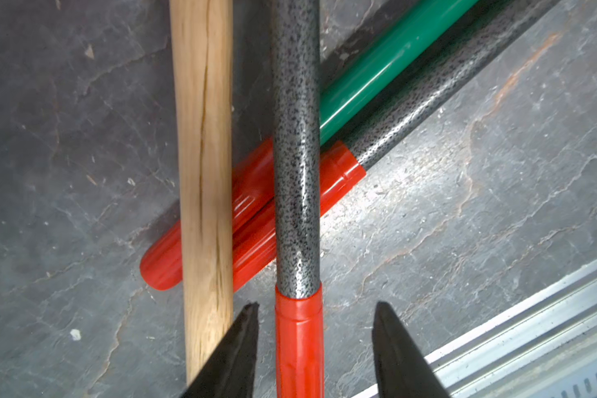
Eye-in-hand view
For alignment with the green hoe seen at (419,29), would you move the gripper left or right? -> right
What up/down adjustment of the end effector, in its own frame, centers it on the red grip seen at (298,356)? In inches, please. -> down 2.0 in
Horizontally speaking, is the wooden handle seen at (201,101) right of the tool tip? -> no
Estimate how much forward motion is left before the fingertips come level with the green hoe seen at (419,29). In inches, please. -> ~3.6 in
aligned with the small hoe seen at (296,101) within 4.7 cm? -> no
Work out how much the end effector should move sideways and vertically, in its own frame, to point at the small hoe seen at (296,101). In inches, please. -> left 0.3 in, then up 2.4 in
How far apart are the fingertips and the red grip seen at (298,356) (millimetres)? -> ~54 mm
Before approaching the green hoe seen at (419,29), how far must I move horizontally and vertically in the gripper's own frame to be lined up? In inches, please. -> right 2.1 in, then up 3.4 in
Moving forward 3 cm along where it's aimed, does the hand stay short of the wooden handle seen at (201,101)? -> yes
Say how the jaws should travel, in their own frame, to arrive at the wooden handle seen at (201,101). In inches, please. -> left 1.9 in, then up 2.4 in, then forward 2.2 in
